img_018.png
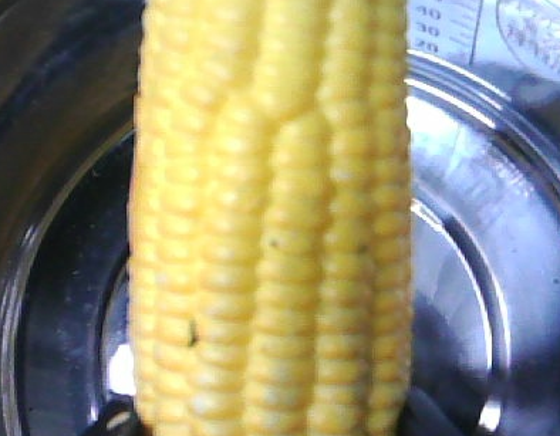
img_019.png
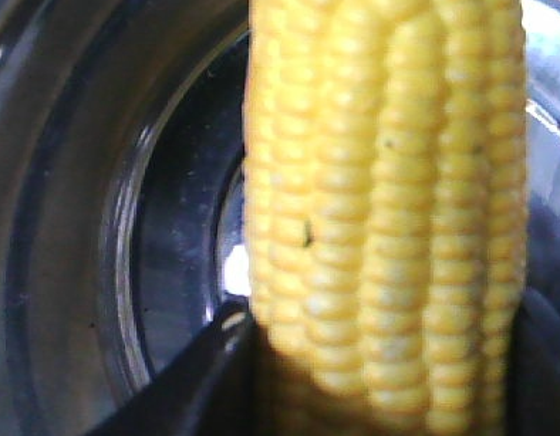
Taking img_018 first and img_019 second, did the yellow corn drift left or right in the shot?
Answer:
right
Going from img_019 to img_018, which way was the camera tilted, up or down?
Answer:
up
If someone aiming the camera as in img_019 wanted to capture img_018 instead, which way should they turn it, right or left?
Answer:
right
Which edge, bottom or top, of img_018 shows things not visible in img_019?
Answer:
top
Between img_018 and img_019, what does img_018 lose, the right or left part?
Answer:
left
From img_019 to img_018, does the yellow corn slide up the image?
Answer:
no
